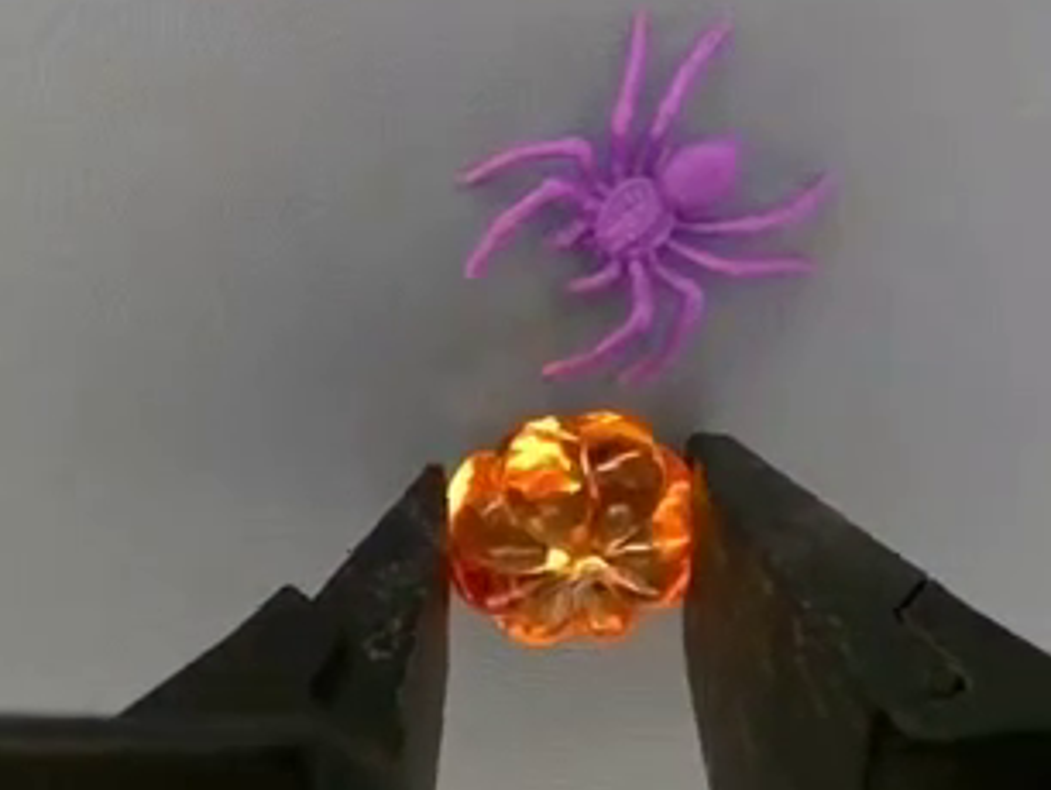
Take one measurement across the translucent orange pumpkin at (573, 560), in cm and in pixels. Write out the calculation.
Actual size: about 2.0 cm
Endpoints: (573, 417), (573, 640)
Size in pixels = 640 - 417 = 223 px
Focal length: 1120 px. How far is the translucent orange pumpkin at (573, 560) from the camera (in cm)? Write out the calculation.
Distance = focal length * actual size / size in pixels = 1120 * 2.0 / 223 = 10.0 cm
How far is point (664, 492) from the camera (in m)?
0.091
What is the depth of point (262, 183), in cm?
10.6
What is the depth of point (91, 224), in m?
0.106
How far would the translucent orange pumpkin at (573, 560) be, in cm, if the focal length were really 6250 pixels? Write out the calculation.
Distance = focal length * actual size / size in pixels = 6250 * 2.0 / 223 = 56.1 cm
